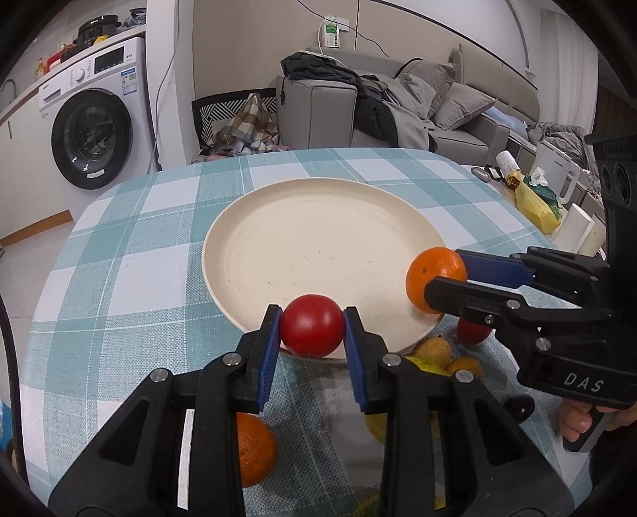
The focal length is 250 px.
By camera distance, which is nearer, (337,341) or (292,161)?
(337,341)

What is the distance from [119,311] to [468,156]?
1531 mm

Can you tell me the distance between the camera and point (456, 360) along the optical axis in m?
0.119

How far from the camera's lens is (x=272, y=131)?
137.2cm

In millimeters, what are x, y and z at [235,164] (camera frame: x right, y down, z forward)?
(-116, -129, 345)

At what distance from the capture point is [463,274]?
0.123m

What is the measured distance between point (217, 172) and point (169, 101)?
0.817m

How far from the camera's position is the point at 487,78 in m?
1.331

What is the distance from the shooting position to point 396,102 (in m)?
0.987

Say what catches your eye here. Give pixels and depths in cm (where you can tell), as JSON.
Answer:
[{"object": "cream plate", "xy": [319, 223], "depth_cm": 23.6}, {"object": "grey sofa", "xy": [320, 113], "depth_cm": 79.9}, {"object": "orange", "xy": [434, 275]}, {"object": "red tomato", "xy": [311, 330], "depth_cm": 10.2}, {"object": "white kettle", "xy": [555, 175]}, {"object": "yellow bag", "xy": [536, 205]}]

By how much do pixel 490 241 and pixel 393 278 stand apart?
0.540ft

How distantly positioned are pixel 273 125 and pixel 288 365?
4.973ft

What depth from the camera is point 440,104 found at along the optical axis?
3.617 feet

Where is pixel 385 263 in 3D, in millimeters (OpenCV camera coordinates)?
(63, 13, 202)

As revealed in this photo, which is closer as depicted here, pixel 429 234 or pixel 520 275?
pixel 520 275

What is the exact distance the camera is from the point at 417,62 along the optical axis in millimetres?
1067

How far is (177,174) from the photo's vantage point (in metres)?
0.323

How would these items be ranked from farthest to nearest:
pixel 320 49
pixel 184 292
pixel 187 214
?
pixel 320 49 > pixel 187 214 > pixel 184 292
